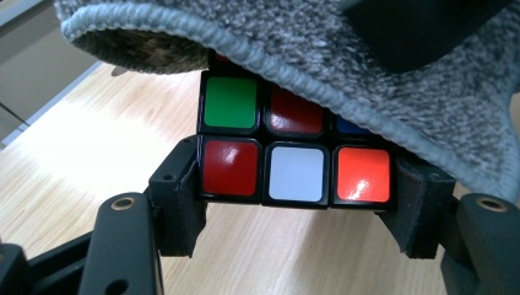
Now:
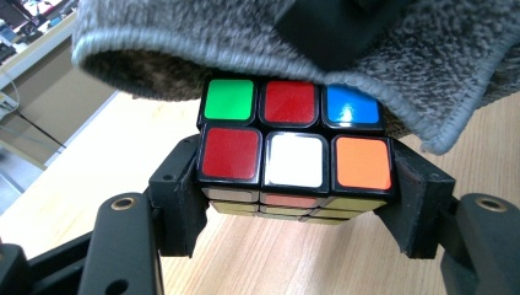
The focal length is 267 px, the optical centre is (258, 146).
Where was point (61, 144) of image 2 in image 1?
[23, 121]
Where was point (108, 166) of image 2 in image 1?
[83, 145]
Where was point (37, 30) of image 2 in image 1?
out of view
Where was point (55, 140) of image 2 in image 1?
[16, 116]
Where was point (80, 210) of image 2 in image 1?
[49, 190]
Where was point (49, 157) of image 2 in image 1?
[8, 134]
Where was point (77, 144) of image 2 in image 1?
[47, 120]
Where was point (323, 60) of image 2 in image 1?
moved
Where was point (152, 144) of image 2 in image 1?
[134, 124]
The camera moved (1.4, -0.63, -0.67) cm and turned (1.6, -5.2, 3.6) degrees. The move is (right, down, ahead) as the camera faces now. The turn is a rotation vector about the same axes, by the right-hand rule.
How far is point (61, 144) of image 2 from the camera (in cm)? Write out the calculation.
Match in image 1: (23, 121)
Lens distortion: small
With the camera's turn undone = (23, 121) rotated by (-1.6, 5.2, -3.6) degrees = (62, 143)
Disparity in x = 62 - 61 = 1 px, too small to triangulate
Depth by eye ≈ 136.1 cm
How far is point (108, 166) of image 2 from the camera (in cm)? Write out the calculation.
Match in image 1: (83, 145)
Lens distortion: small
With the camera's turn undone = (83, 145) rotated by (-1.6, 5.2, -3.6) degrees = (116, 162)
Disparity in x = 116 - 108 = 8 px, too small to triangulate
Depth by eye ≈ 35.7 cm
